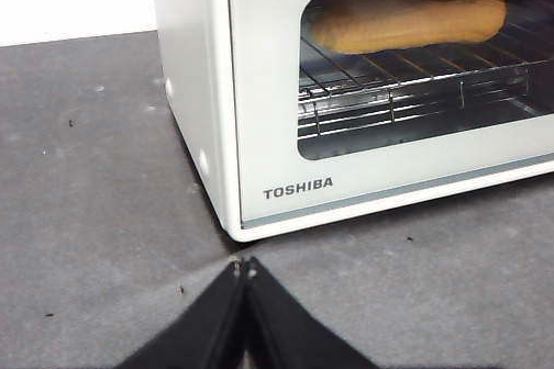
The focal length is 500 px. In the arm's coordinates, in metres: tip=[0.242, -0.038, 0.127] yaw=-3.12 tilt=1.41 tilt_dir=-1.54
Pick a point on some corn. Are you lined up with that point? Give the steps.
Corn: pixel (407, 17)
Spot straight below the gripper: below the picture
Offset right in the picture ≈ 0.108 m
Offset up in the picture ≈ 0.249 m
Picture right, in the arm's axes = (cos(yaw), sin(yaw)) = (cos(-3.12), sin(-3.12)) = (-1.000, -0.022)
Picture up, in the arm's axes = (-sin(yaw), cos(yaw)) = (0.022, -1.000)
Move = offset right · picture right + offset up · picture up = 0.108 · (-1.000, -0.022) + 0.249 · (0.022, -1.000) = (-0.103, -0.251) m
Target = tip + move = (0.242, -0.038) + (-0.103, -0.251) = (0.139, -0.289) m
Length of the move = √((-0.103)² + (-0.251)²) = 0.271 m
Lined up (within 0.02 m)? 0.271 ≥ 0.02, so no
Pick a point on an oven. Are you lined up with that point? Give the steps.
Oven: pixel (269, 107)
Spot straight below the gripper: below the picture
Offset right in the picture ≈ 0.012 m
Offset up in the picture ≈ 0.132 m
Picture right, in the arm's axes = (cos(yaw), sin(yaw)) = (cos(-3.12), sin(-3.12)) = (-1.000, -0.022)
Picture up, in the arm's axes = (-sin(yaw), cos(yaw)) = (0.022, -1.000)
Move = offset right · picture right + offset up · picture up = 0.012 · (-1.000, -0.022) + 0.132 · (0.022, -1.000) = (-0.009, -0.132) m
Target = tip + move = (0.242, -0.038) + (-0.009, -0.132) = (0.233, -0.170) m
Length of the move = √((-0.009)² + (-0.132)²) = 0.132 m
Lined up (within 0.02 m)? 0.132 ≥ 0.02, so no
